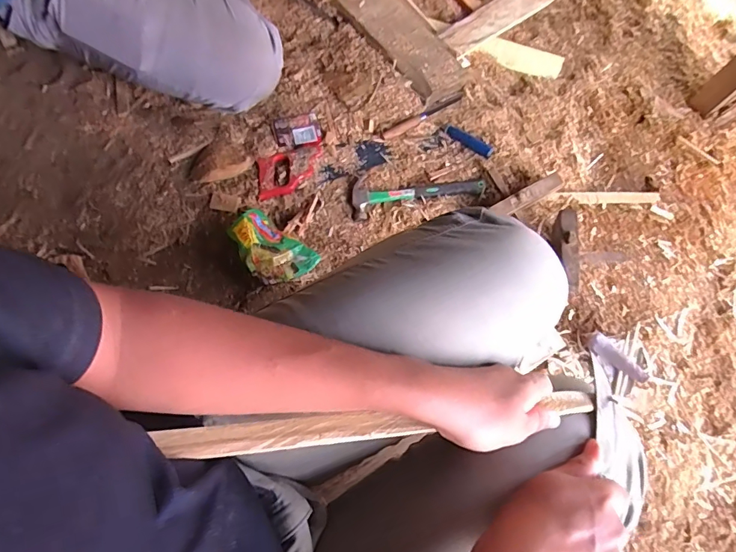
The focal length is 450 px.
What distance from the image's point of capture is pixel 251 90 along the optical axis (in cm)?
81.6

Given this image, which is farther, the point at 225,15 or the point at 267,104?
the point at 267,104

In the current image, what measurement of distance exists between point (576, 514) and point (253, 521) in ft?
0.806

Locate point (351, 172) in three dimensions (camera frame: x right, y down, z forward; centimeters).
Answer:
(-3.3, -20.5, 89.2)

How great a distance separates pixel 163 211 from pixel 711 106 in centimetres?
109.9

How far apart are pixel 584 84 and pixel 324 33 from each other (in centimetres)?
58.9

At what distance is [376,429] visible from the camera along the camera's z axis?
362 millimetres

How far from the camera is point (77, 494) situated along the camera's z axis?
0.206m

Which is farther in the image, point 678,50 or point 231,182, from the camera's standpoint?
point 678,50

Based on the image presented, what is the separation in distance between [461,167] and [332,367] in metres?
0.676

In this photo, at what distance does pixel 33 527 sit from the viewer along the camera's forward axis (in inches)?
7.12

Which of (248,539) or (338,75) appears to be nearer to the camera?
(248,539)

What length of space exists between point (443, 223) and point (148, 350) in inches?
11.00

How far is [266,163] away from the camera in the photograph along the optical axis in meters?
0.882

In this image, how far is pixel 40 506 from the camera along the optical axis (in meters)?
0.187

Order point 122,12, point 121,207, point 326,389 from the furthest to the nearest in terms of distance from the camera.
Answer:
point 121,207 > point 122,12 > point 326,389

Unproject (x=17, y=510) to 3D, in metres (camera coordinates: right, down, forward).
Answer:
(-0.138, 0.093, 0.178)

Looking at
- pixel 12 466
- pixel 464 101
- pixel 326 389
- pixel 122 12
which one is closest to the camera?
pixel 12 466

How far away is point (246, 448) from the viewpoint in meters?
0.335

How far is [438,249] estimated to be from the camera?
40.5 cm

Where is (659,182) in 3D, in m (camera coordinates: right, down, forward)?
(0.595, -0.191, 0.919)

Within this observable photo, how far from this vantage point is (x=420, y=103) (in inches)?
37.16

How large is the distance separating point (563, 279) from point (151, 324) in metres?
0.346
